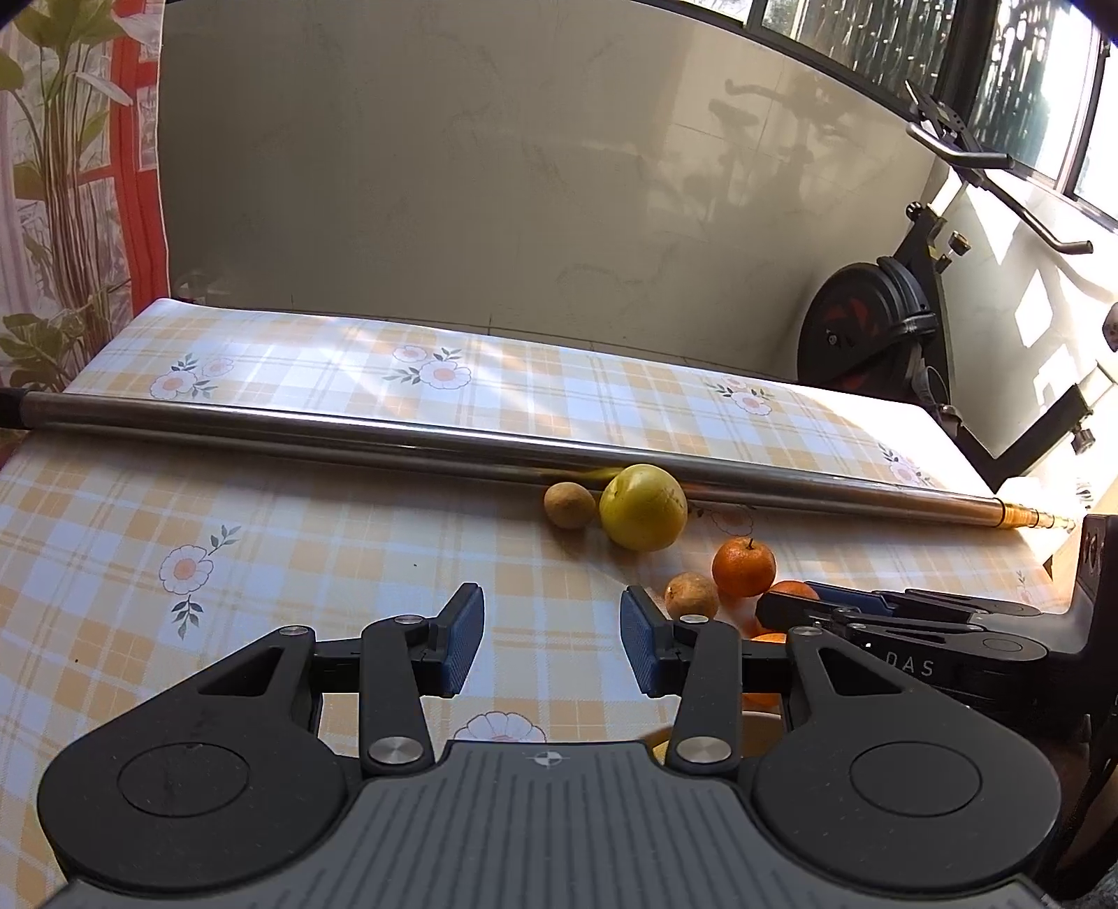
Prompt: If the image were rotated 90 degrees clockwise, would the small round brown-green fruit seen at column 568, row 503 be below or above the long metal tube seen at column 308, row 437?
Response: Below

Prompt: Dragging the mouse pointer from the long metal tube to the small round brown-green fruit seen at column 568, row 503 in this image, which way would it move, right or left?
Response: Right

